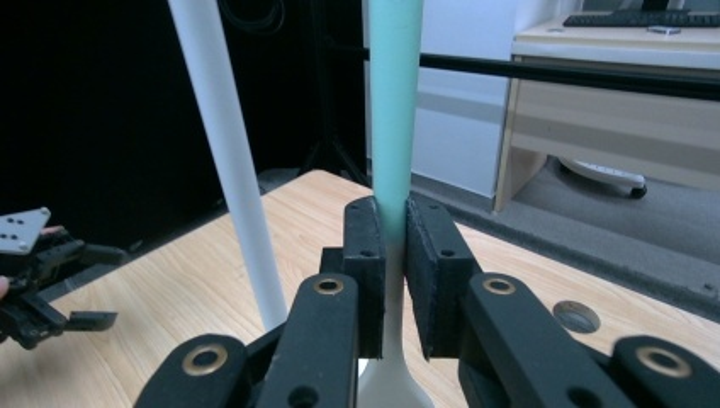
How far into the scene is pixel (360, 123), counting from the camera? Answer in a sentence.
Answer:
The camera sees pixel (360, 123) at a depth of 1.7 meters.
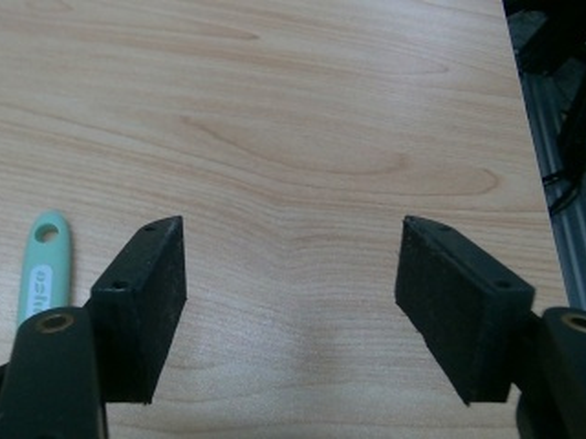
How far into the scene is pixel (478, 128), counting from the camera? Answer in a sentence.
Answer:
The camera sees pixel (478, 128) at a depth of 0.2 meters.
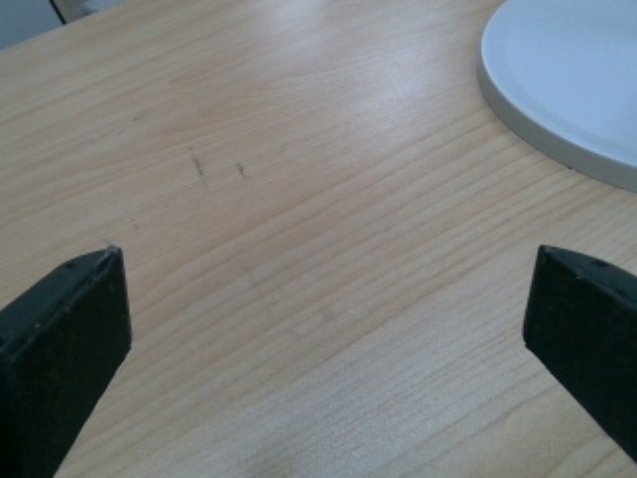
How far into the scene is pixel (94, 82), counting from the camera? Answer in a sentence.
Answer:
The camera sees pixel (94, 82) at a depth of 0.3 meters.
